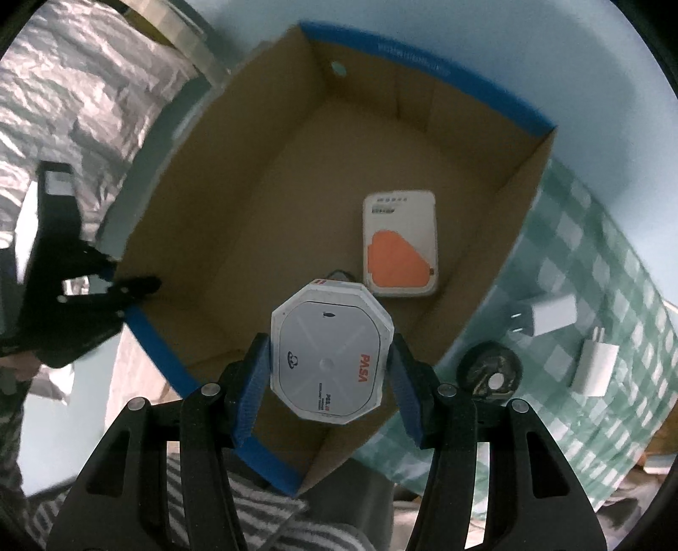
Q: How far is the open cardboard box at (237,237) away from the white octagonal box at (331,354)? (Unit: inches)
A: 7.9 inches
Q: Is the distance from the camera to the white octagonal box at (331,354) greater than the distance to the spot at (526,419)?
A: yes
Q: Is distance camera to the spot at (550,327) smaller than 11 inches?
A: yes
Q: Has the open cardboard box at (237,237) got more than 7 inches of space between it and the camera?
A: yes
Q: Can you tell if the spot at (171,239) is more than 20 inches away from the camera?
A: no
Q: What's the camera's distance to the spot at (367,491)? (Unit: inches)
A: 8.9 inches
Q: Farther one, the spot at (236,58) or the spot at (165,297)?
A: the spot at (236,58)
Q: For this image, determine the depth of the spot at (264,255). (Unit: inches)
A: 10.2 inches
